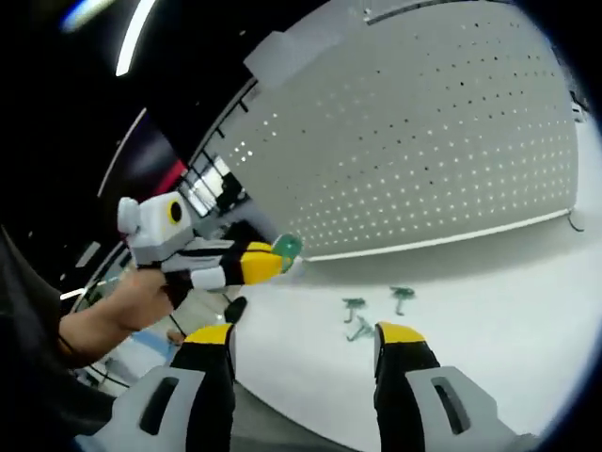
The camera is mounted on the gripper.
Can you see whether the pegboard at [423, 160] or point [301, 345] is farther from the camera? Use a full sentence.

Between the pegboard at [423, 160] and point [301, 345], the more distant from the lens is point [301, 345].

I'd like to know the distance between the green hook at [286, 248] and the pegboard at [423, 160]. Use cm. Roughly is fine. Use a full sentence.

Going straight from the green hook at [286, 248] to the pegboard at [423, 160] covers 23 centimetres.

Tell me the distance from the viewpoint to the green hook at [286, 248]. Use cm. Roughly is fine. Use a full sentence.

By my estimate, the green hook at [286, 248] is 19 centimetres from the camera.

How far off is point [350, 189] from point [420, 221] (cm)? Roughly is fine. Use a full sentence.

A string stretched from point [420, 221] to point [350, 189] would measure 14 centimetres.

